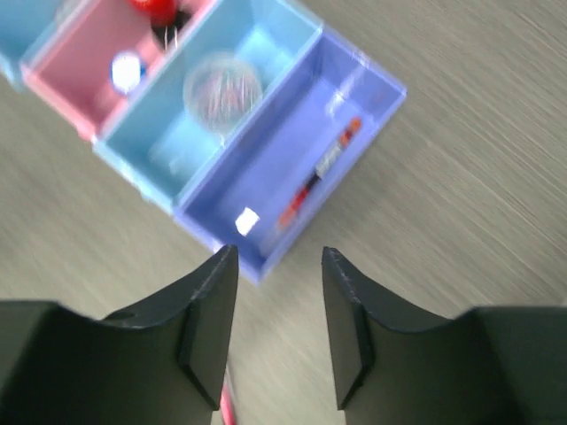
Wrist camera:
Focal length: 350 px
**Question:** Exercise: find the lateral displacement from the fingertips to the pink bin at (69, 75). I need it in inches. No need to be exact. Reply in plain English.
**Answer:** The sideways correction needed to align the end effector with the pink bin at (69, 75) is 7 inches to the left.

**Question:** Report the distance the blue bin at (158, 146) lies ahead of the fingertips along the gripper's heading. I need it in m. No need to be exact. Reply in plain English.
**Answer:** The forward offset of the blue bin at (158, 146) from the gripper's fingertips along the tool axis is 0.16 meters.

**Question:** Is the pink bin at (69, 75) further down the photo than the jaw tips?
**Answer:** No.

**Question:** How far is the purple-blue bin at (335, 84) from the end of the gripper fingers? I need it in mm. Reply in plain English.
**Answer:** Measured from the fingertips, the purple-blue bin at (335, 84) is 204 millimeters away.

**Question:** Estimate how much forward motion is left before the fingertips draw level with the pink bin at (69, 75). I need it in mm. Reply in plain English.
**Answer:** The forward offset of the pink bin at (69, 75) from the gripper's fingertips along the tool axis is 179 millimeters.

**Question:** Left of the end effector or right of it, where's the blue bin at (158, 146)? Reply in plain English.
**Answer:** The blue bin at (158, 146) is positioned to the gripper's left.

